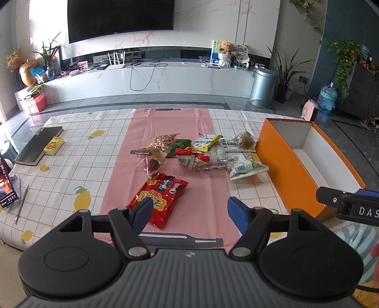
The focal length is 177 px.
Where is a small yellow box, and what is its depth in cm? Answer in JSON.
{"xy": [54, 145], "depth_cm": 44.6}
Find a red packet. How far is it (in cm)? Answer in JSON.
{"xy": [159, 196], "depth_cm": 35.4}
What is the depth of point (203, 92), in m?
1.790
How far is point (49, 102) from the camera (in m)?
1.579
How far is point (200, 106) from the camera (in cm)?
161.0
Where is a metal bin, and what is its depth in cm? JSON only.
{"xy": [263, 86], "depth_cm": 156.9}
